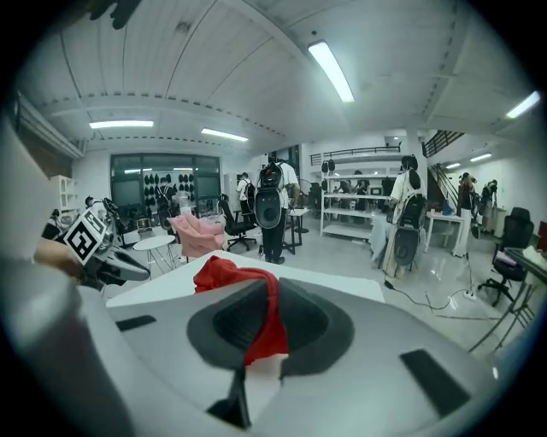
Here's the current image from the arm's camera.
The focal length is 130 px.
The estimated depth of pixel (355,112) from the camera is 2.07m.
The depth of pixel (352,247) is 2.33m.
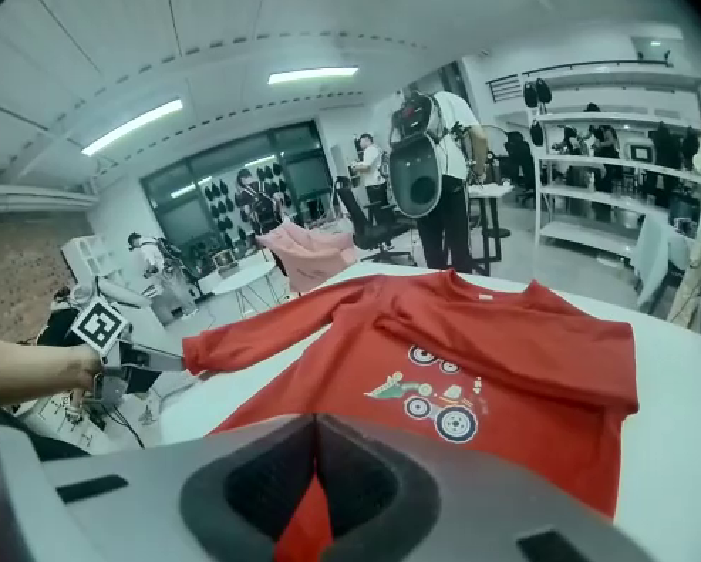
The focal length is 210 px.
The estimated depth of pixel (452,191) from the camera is 1.25m.
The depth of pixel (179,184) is 3.10m.
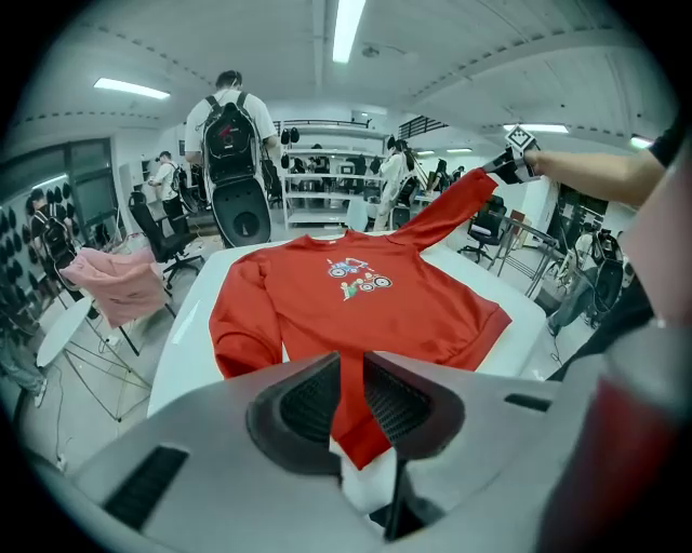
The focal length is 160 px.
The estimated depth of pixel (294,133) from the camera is 2.12m.
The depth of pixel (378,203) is 2.13m.
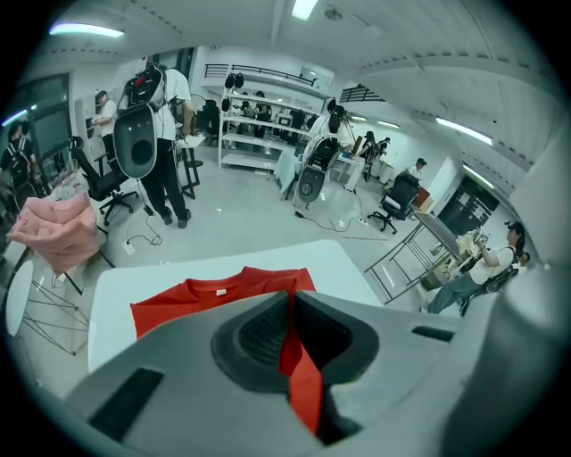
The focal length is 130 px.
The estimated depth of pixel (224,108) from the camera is 1.74m.
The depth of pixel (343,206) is 2.55m.
